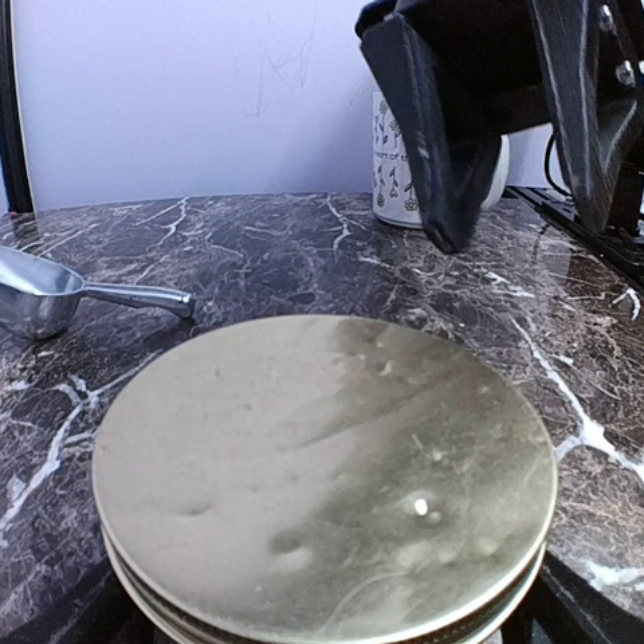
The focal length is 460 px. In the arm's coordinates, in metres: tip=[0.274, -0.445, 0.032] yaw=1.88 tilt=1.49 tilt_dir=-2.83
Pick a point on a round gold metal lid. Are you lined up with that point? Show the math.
Round gold metal lid: pixel (310, 476)
Spot straight below the gripper: (326, 568)
Gap right in the picture ~ -0.002 m
Gap up in the picture ~ -0.008 m, after correcting for the viewing angle (in raw pixels, the point is above the landing spot)
Picture right, in the arm's axes = (cos(yaw), sin(yaw)) = (cos(1.88), sin(1.88)) = (-0.304, 0.953)
Picture up, in the arm's axes = (-sin(yaw), cos(yaw)) = (-0.953, -0.304)
Move = gap right * picture right + gap up * picture up = -0.002 * (-0.304, 0.953) + (-0.008) * (-0.953, -0.304) = (0.008, 0.001) m
Goal = tip + move = (0.274, -0.445) + (0.008, 0.001) = (0.282, -0.444) m
Distance to move = sqrt(0.008**2 + 0.001**2) = 0.008 m
Lined up (within 0.02 m)? 0.008 < 0.02, so yes
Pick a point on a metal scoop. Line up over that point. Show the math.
Metal scoop: pixel (27, 294)
Spot straight below the gripper: (326, 568)
Gap right in the picture ~ -0.151 m
Gap up in the picture ~ 0.132 m
Picture right, in the arm's axes = (cos(yaw), sin(yaw)) = (cos(1.88), sin(1.88)) = (-0.304, 0.953)
Picture up, in the arm's axes = (-sin(yaw), cos(yaw)) = (-0.953, -0.304)
Move = gap right * picture right + gap up * picture up = -0.151 * (-0.304, 0.953) + 0.132 * (-0.953, -0.304) = (-0.080, -0.184) m
Goal = tip + move = (0.274, -0.445) + (-0.080, -0.184) = (0.194, -0.629) m
Distance to move = sqrt((-0.080)**2 + (-0.184)**2) = 0.201 m
Lined up before the move (within 0.02 m)? 0.201 >= 0.02, so no
